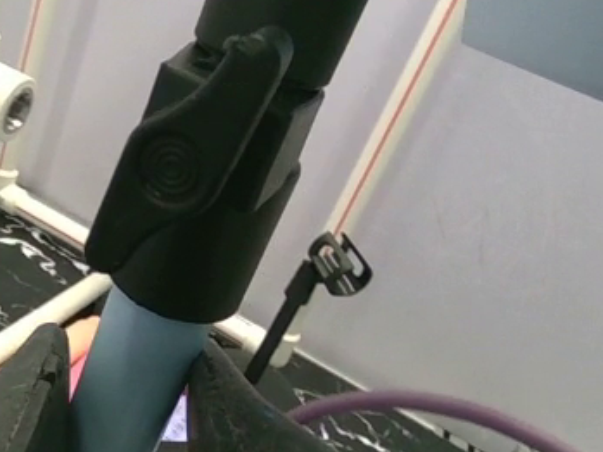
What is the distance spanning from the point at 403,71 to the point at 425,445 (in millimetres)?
388

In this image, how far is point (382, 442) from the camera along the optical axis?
2.568 feet

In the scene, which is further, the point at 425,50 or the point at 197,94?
the point at 425,50

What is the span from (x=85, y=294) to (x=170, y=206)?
26.01 inches

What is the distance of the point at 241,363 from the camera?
0.775m

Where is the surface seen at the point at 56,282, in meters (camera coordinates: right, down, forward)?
(-0.263, 0.060, 0.773)

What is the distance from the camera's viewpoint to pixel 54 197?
0.957 meters

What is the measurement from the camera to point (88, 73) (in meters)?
0.890

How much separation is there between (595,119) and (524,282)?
0.573 feet

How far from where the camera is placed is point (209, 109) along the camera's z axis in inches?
4.06

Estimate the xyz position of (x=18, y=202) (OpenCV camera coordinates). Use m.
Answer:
(-0.332, -0.029, 0.839)

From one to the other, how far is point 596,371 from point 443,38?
38.9 centimetres

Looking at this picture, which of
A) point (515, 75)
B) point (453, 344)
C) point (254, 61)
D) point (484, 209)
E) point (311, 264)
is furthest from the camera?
point (453, 344)

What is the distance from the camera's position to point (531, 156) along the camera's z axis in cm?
79.2

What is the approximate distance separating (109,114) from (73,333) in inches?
13.37

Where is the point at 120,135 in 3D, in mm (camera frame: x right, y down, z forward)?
(-223, -112, 904)

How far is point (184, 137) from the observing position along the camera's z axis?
0.104 metres

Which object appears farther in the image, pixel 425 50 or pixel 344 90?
pixel 344 90

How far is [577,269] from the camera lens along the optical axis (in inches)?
32.11

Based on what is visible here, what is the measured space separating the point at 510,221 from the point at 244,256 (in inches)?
28.61

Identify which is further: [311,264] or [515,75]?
[515,75]

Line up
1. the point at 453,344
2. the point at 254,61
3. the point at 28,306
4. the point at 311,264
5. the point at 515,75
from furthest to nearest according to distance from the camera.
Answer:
the point at 453,344 → the point at 515,75 → the point at 28,306 → the point at 311,264 → the point at 254,61

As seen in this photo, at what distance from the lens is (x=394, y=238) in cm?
85.3
